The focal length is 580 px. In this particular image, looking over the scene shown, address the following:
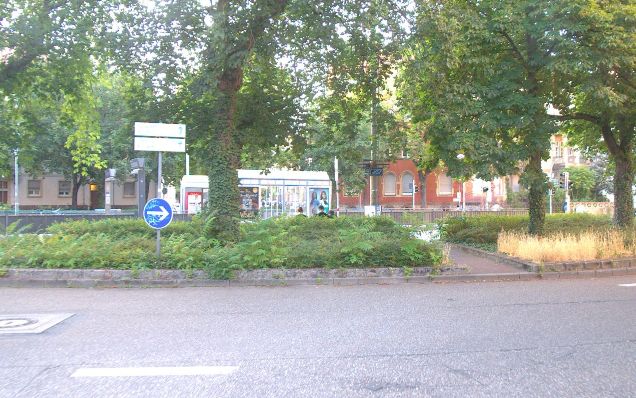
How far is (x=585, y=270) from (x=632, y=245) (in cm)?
300

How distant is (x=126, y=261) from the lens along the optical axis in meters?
11.5

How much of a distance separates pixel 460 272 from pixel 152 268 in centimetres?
626

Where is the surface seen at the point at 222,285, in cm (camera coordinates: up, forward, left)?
(-158, 1118, 183)

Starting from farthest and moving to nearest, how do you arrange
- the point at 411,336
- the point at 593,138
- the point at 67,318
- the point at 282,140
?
the point at 593,138 → the point at 282,140 → the point at 67,318 → the point at 411,336

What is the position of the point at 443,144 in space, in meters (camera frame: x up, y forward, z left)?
(1.32, 14.78, -3.16)

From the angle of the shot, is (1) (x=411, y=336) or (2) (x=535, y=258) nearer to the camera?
(1) (x=411, y=336)

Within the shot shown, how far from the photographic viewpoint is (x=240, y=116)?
14.5 metres

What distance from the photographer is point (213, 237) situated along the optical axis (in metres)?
13.4

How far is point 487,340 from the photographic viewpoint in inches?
257

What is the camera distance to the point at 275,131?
14703 millimetres

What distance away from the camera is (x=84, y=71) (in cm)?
1556

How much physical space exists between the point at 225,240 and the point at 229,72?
3.76m

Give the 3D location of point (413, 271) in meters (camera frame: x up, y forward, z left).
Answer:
(-1.41, 11.89, -1.95)

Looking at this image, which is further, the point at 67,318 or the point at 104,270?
the point at 104,270

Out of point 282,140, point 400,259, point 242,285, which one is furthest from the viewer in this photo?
point 282,140

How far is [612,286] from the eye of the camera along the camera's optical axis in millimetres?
10731

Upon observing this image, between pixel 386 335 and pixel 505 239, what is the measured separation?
9.23m

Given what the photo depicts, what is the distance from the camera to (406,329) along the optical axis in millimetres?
7004

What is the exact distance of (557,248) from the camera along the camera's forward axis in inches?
519

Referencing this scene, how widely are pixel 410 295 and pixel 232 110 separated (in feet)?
21.0

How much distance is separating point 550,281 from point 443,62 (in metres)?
4.94

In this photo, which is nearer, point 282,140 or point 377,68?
point 282,140
